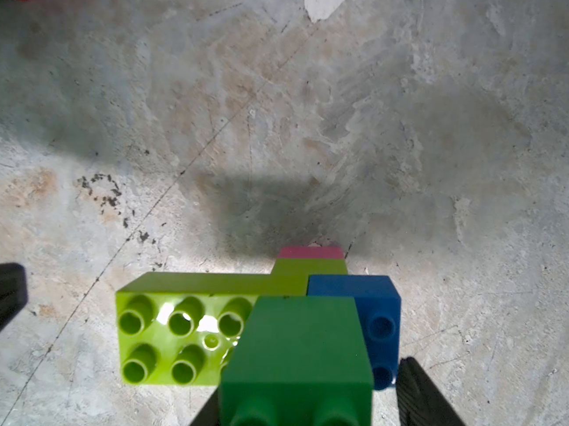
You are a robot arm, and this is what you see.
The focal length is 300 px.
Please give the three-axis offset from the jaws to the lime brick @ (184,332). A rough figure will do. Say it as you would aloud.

left by forty-six millimetres; up by eight millimetres; forward by eight millimetres

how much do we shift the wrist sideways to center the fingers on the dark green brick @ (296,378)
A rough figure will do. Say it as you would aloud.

left by five millimetres

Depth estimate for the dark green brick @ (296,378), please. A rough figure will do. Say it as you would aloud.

fifty-eight millimetres

